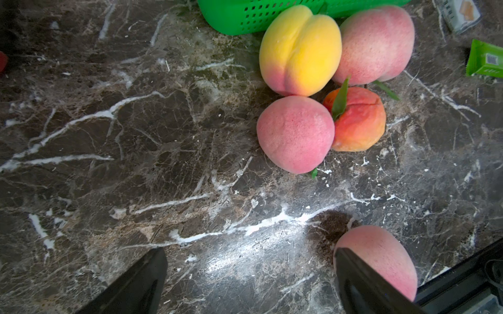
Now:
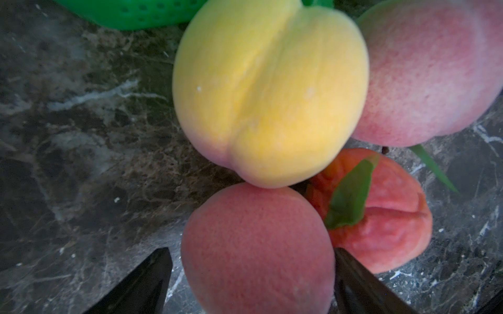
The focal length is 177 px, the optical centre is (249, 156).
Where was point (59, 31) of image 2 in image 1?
[203, 37]
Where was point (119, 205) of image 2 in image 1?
[220, 118]
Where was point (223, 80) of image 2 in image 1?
[286, 37]
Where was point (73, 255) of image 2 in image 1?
[198, 140]
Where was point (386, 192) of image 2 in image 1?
[358, 96]
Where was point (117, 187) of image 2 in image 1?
[220, 108]
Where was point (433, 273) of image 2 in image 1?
[425, 204]
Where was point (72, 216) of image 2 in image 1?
[199, 120]
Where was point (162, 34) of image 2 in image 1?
[245, 38]
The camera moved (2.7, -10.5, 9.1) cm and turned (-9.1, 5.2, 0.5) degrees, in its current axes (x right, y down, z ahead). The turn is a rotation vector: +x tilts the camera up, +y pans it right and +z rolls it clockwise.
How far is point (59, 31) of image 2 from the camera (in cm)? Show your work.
In image 1: (203, 37)
Lens distortion: small, but non-square pixels can throw off triangulation
Estimated depth ≈ 9.5 cm
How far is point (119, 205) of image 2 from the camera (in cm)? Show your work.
In image 1: (220, 118)
Lens distortion: small
With the camera's turn undone = (220, 118) rotated by (9.1, -5.2, -0.5) degrees = (201, 87)
Parallax in y = 87 - 205 = -118 px
Pixels from centre = 87 - 156 = -69 px
Depth = (focal length * move down - pixels from centre * move ahead) / parallax = (177 * (-10.5) - (-69) * 9.1) / (-118) = (-1858.5 - (-627.9)) / (-118) = -1230.6 / (-118) = 10.4 cm
